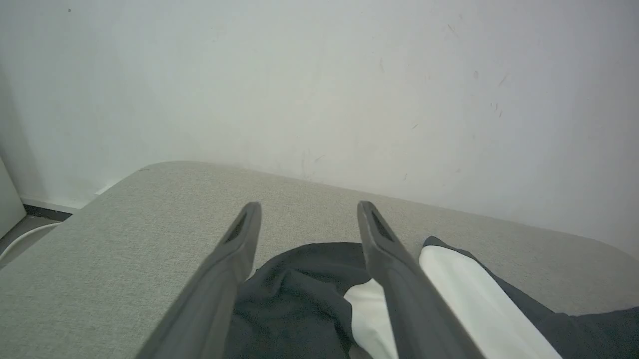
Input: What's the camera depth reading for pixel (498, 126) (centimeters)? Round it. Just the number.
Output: 57
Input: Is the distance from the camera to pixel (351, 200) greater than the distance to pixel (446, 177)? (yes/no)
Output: No
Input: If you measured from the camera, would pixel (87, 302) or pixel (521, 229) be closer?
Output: pixel (87, 302)
